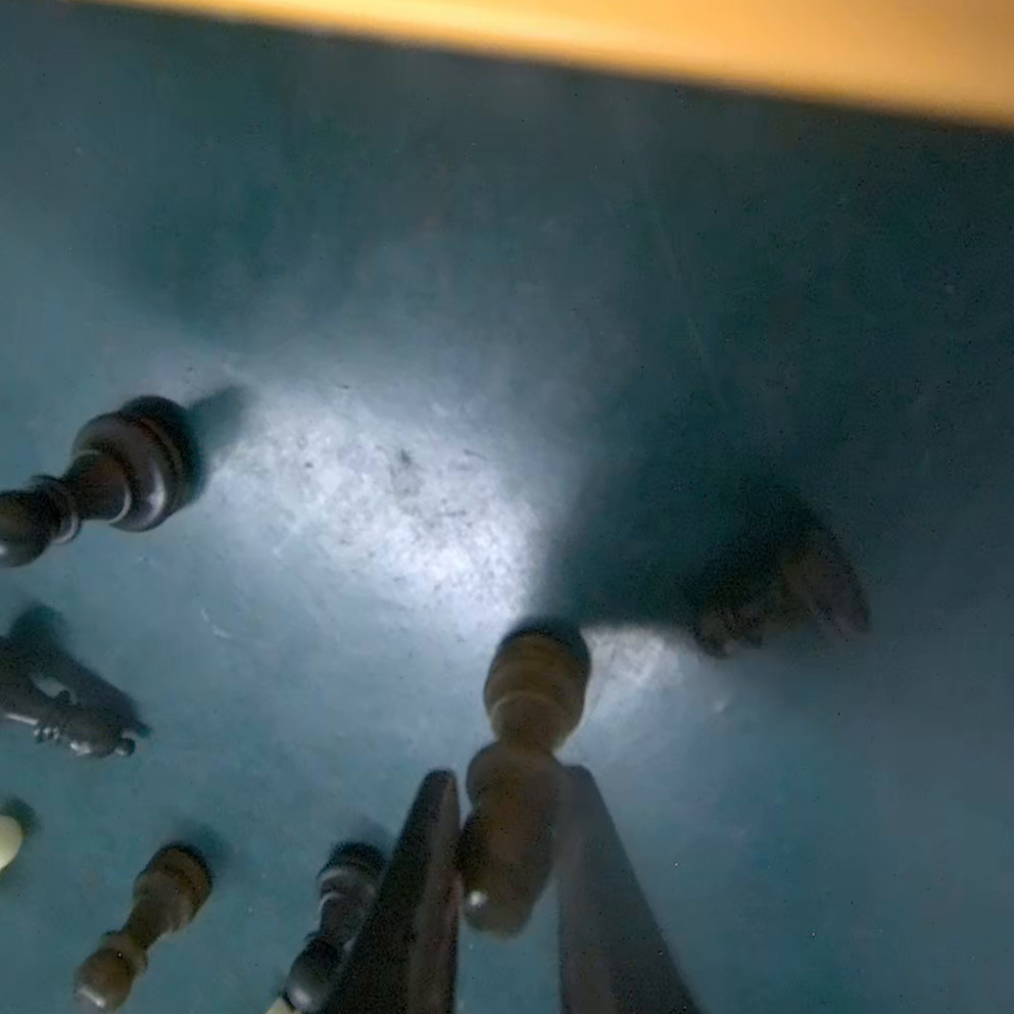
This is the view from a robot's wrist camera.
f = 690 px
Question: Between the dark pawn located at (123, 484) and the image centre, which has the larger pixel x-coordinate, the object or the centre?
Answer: The centre

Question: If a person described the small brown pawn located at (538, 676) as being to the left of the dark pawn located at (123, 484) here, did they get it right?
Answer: No

